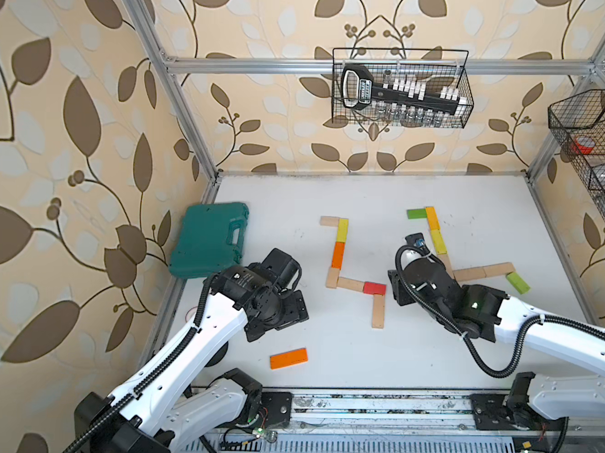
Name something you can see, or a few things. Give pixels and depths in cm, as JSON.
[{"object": "orange-yellow block", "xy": [431, 213], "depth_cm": 110.1}, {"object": "wooden block pair", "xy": [346, 283], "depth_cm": 94.5}, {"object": "orange block", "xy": [298, 356], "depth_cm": 83.0}]
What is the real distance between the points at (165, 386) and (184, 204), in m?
0.783
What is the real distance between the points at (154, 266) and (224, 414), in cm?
49.9
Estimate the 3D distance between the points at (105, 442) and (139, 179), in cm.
61.6
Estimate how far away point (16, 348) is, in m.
0.548
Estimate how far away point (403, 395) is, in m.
0.781
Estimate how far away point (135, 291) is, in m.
0.849
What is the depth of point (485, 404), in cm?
75.7
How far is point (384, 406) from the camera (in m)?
0.763
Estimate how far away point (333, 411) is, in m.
0.764
